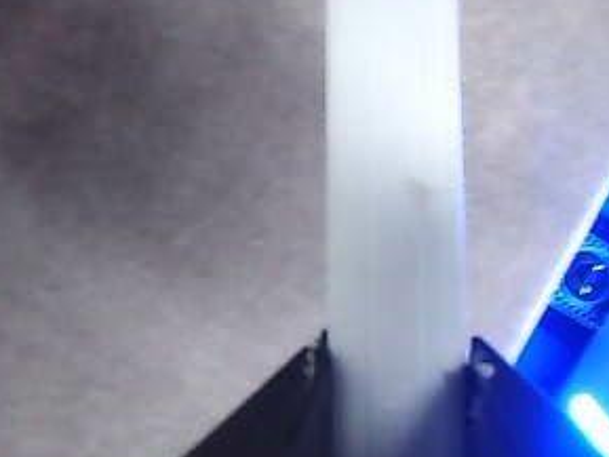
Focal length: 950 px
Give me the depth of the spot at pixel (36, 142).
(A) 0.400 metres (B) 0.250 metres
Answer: (B)
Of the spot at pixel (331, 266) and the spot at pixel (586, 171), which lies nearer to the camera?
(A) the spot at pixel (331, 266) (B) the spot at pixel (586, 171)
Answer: (A)
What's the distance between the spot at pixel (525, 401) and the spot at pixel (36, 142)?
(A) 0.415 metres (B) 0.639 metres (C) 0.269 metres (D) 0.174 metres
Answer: (D)
